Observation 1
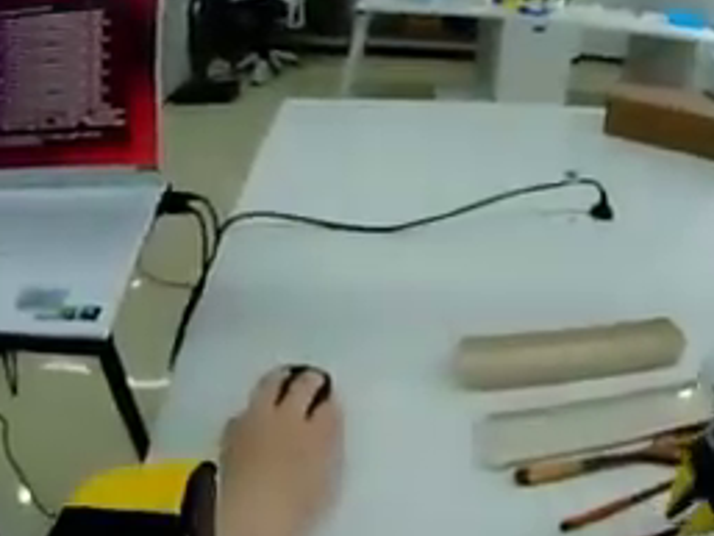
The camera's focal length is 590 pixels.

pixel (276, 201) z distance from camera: 86.9 centimeters
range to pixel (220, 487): 39.9 centimeters
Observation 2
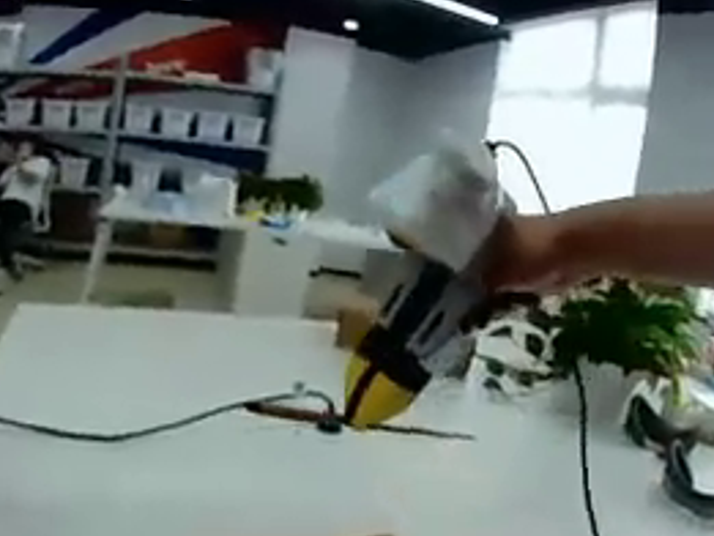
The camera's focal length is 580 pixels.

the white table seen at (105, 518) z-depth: 51.5 centimeters
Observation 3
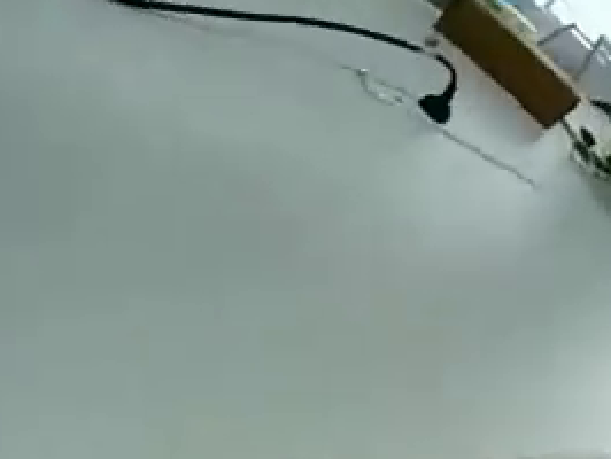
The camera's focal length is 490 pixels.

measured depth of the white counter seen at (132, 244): 21.1 centimeters
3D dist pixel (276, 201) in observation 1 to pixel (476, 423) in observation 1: 49.6 centimeters
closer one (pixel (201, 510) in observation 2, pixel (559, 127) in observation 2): pixel (201, 510) in observation 2
